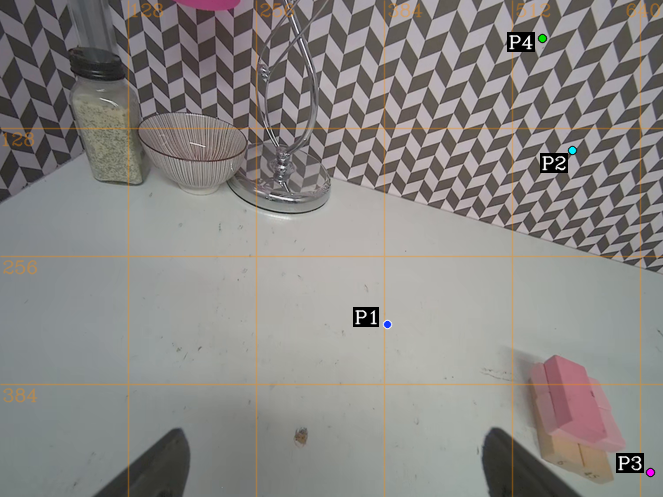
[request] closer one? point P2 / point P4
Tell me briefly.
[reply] Point P4 is nearer the lens.
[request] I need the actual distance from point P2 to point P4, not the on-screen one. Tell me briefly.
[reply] Just about 16.1 centimeters.
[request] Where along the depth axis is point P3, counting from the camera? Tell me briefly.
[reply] The depth is 25.3 centimeters.
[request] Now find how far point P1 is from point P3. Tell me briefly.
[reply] approx 26.2 centimeters
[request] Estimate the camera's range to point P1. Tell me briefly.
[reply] Roughly 30.2 centimeters.
